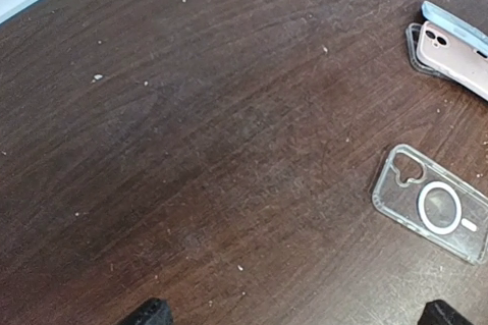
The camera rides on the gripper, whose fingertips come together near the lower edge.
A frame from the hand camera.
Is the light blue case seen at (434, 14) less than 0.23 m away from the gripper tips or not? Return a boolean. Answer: false
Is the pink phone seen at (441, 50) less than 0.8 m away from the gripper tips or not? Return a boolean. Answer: true
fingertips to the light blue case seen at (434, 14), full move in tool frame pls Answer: right by 0.180 m, then up by 0.077 m, then forward by 0.375 m
